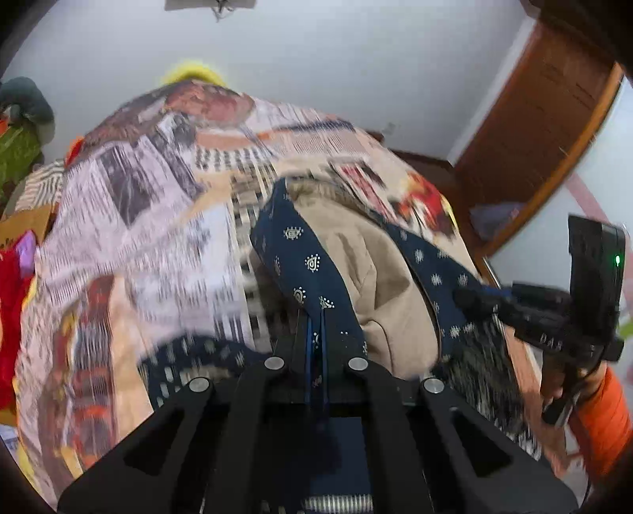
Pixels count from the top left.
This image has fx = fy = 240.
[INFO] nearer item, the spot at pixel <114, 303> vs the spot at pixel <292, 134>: The spot at pixel <114, 303>.
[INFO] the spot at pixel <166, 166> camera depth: 31.9 centimetres.
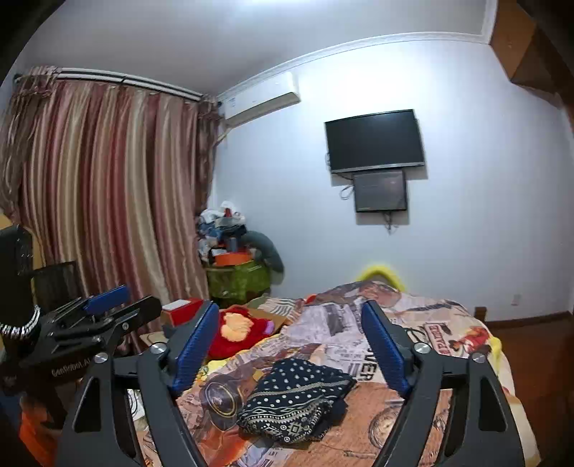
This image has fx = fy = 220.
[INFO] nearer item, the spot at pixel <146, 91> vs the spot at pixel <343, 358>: The spot at pixel <343, 358>.
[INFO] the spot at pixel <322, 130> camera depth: 166.1 centimetres.
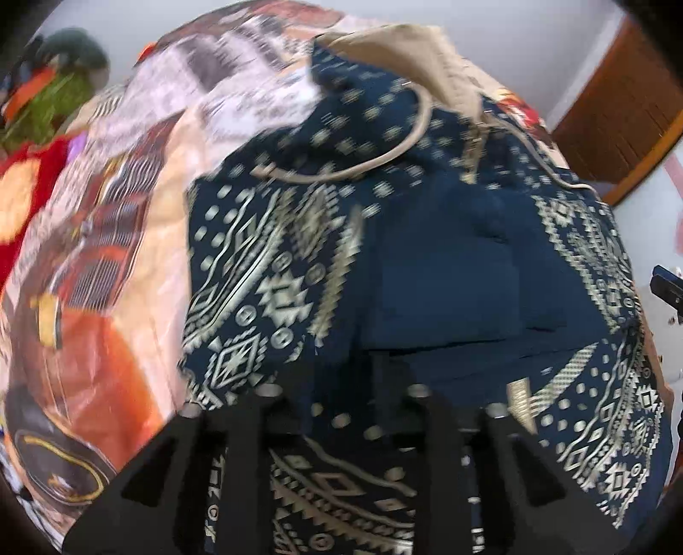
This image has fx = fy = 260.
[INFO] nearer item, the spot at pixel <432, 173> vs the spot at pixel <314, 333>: The spot at pixel <314, 333>.
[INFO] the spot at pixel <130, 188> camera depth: 17.4 centimetres.
